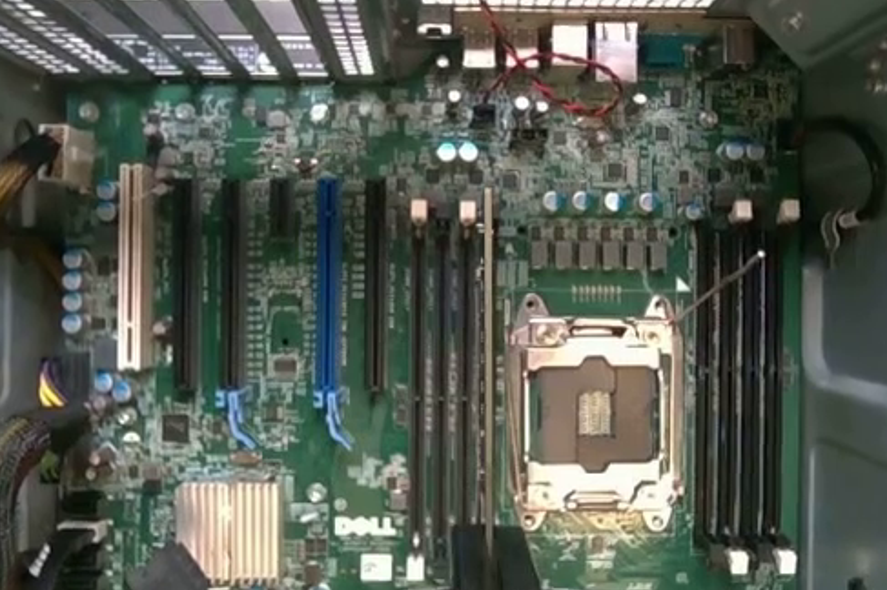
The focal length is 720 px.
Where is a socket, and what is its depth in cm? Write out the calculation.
Location: (591, 412)
Endpoints: (596, 317), (596, 508)
Apparent span = 508 − 317 = 191 px
Real span ≈ 8.3 cm
Distance from the camera = focal length × real span ÷ apparent span = 720 × 8.3 ÷ 191 = 31.3 cm
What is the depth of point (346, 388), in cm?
31.3
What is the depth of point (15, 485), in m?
0.23
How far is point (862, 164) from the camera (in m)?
0.27
